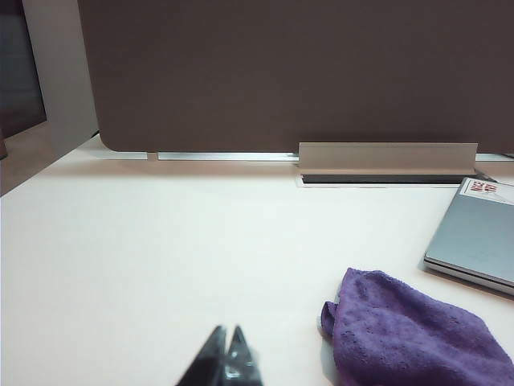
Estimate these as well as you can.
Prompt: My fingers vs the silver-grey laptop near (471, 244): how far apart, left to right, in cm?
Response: The lateral move that lines the hand up with the silver-grey laptop near (471, 244) is 26.1 centimetres to the right.

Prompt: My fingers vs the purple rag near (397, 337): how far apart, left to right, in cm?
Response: The lateral move that lines the hand up with the purple rag near (397, 337) is 11.7 centimetres to the right.

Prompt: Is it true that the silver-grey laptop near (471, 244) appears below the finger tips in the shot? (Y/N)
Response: N.

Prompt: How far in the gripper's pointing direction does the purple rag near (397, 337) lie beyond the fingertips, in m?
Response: The forward offset of the purple rag near (397, 337) from the gripper's fingertips along the approach axis is 0.142 metres.

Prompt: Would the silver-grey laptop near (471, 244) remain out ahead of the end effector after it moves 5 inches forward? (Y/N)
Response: Y.

